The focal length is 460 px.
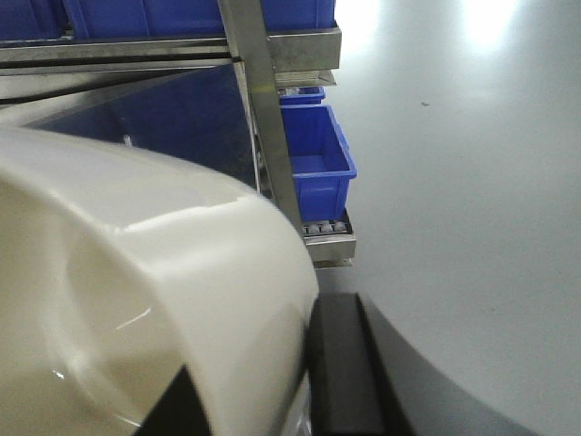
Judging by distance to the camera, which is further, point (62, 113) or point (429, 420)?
point (62, 113)

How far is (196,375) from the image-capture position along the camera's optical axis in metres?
0.077

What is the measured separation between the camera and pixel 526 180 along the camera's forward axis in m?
1.561

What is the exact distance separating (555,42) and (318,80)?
191.0cm

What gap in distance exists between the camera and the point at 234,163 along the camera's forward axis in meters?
0.554

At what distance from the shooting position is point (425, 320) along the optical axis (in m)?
1.216

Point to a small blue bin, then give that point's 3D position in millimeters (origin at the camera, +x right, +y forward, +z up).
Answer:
(314, 159), at (77, 1451, 182)

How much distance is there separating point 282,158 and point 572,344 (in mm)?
837

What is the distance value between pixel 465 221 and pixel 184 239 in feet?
4.836

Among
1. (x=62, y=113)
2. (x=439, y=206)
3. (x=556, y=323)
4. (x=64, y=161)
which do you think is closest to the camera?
(x=64, y=161)

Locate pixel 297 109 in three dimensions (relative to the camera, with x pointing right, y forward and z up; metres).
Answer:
(0.020, 1.368, 0.318)

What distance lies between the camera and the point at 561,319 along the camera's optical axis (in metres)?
1.184

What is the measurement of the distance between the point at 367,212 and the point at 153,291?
4.826ft

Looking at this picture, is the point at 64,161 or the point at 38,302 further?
the point at 38,302

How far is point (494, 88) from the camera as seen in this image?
6.549 feet

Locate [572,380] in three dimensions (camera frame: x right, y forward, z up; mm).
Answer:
(629, 1075, -363)

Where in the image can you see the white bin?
[131, 272]

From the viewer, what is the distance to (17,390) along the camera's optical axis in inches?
6.08

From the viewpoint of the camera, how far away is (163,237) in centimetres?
8.1
